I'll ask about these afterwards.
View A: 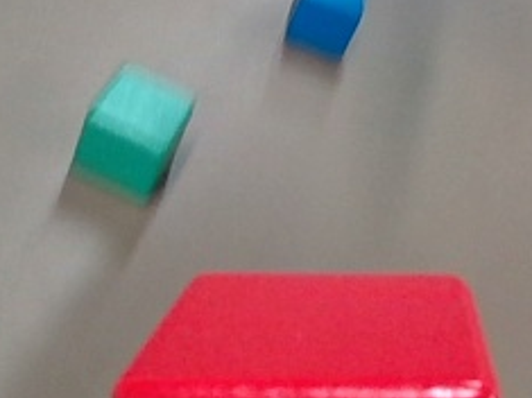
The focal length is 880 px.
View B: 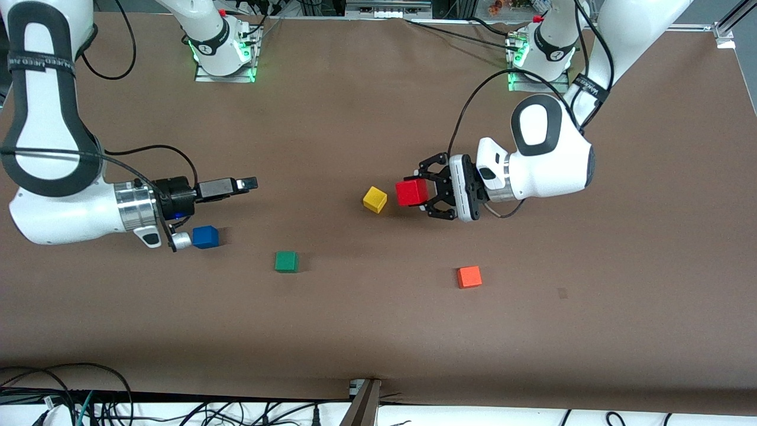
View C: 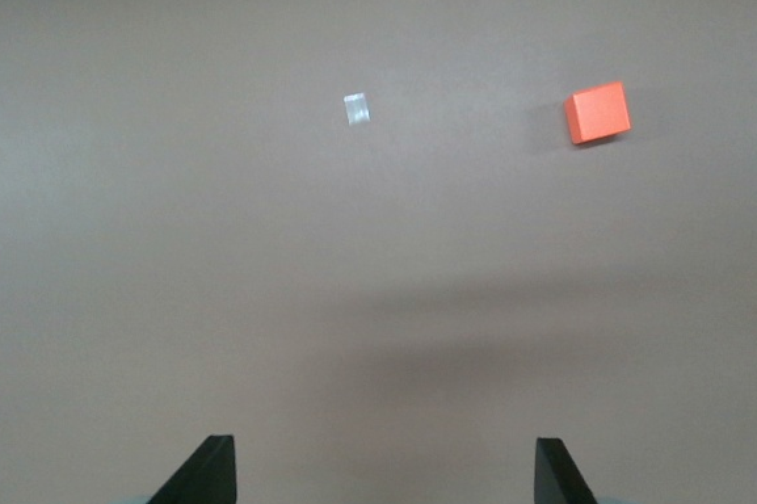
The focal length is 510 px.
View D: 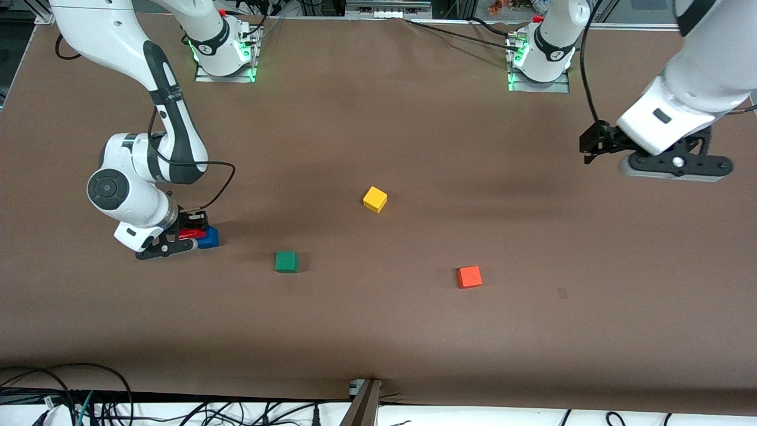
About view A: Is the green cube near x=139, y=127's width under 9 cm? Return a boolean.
True

